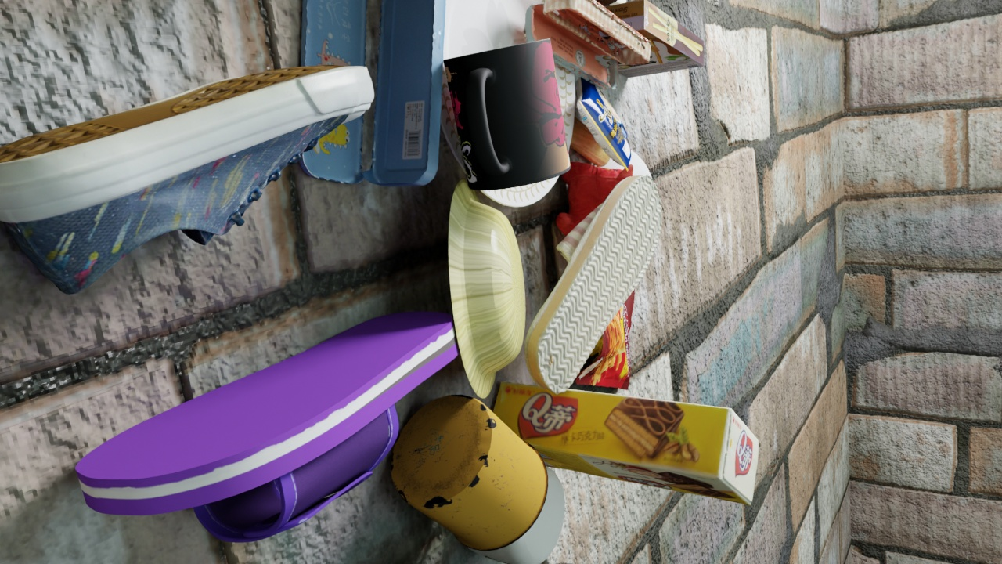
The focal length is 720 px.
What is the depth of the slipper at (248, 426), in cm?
46.0
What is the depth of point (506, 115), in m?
0.49
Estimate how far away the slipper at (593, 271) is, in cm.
71.0
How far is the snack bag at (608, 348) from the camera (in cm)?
86.1
